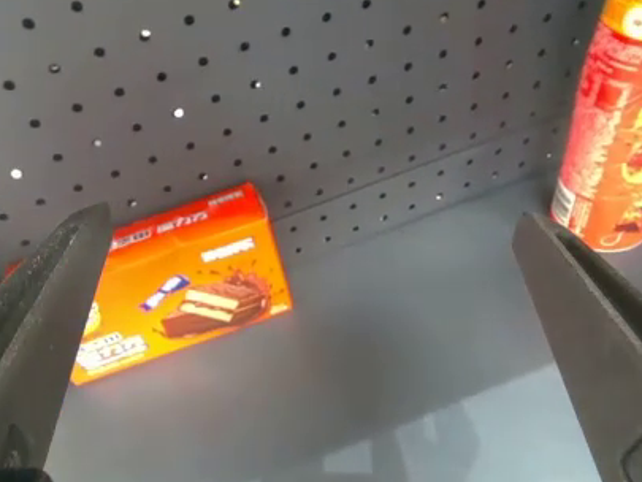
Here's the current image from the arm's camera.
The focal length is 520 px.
Distance from camera to the surface at column 528, row 257: does it exceed 28 cm?
Answer: no
Depth to the surface at column 102, row 99, please. [centimeters]
Answer: 28.7 cm
The surface at column 170, row 435: less than 20 cm from camera?
Answer: no
